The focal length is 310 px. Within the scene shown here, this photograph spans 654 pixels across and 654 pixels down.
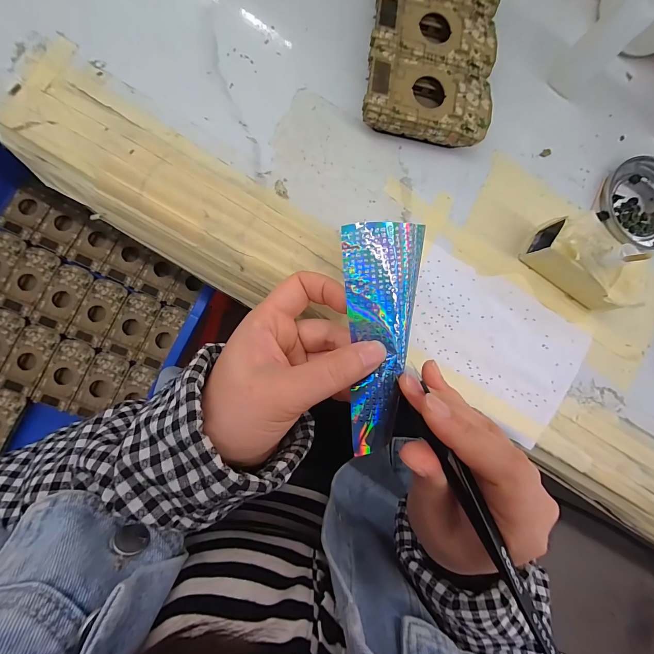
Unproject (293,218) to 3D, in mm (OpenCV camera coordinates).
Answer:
(-24, -79, 224)

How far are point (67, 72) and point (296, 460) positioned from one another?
30.1 centimetres

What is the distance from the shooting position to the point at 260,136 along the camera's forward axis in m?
0.229

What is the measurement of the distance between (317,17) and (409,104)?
0.108 m

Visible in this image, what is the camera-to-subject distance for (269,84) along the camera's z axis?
9.15 inches

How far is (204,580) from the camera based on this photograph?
170mm

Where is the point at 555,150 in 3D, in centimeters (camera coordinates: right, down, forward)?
(19.5, -15.0, 26.4)

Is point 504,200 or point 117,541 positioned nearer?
point 117,541

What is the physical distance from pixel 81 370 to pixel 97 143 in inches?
14.31

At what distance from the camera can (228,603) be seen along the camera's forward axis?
6.51 inches

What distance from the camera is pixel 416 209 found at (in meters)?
0.243

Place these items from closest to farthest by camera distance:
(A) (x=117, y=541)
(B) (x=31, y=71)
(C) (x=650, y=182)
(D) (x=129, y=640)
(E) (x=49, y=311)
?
(D) (x=129, y=640) → (A) (x=117, y=541) → (B) (x=31, y=71) → (C) (x=650, y=182) → (E) (x=49, y=311)

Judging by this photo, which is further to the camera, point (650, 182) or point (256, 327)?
point (650, 182)

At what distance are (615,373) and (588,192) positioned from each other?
6.15 inches

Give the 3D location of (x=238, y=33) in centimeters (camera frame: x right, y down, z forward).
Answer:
(-6.6, -21.9, 23.0)

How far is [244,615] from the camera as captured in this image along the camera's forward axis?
16.3 centimetres

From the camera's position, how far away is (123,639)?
0.129m

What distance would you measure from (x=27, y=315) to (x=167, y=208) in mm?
396

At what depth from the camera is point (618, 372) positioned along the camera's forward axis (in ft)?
0.855

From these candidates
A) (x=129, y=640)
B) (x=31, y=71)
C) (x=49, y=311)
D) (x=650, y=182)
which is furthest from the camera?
(x=49, y=311)

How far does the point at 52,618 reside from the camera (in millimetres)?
121

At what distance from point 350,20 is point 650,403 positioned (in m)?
0.399

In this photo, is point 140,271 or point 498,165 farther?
point 140,271
